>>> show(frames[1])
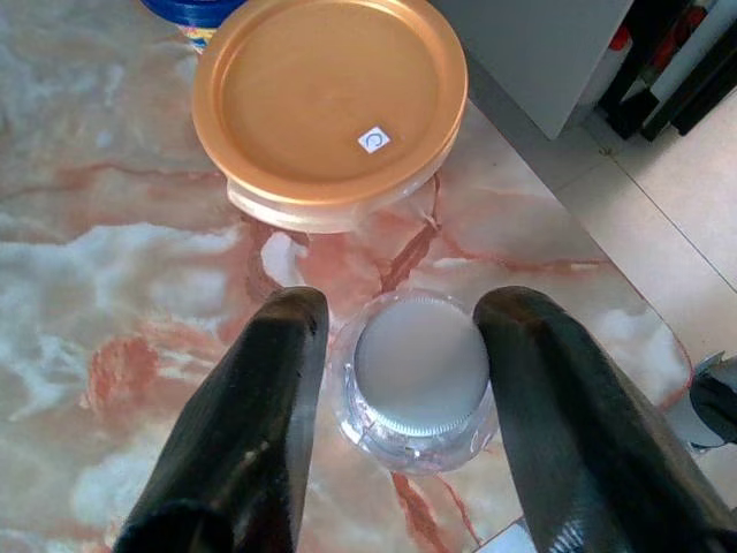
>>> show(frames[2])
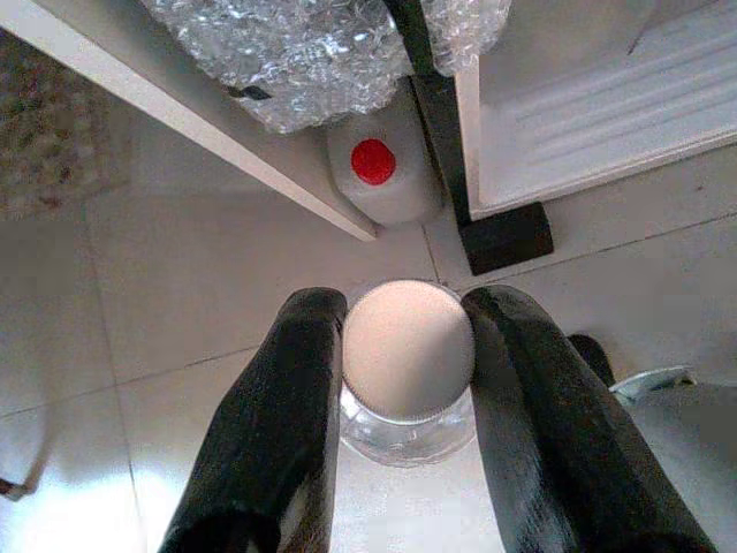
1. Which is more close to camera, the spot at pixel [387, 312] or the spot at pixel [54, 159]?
spot at pixel [387, 312]
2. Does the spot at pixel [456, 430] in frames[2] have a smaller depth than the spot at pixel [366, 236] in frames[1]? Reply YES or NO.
YES
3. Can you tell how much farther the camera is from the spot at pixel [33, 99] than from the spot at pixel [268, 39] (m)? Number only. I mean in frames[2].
0.719
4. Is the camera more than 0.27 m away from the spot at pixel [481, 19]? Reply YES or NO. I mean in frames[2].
NO
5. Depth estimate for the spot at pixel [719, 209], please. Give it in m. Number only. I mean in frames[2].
0.580
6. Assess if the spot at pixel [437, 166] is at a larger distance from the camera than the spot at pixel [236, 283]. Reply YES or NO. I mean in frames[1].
NO
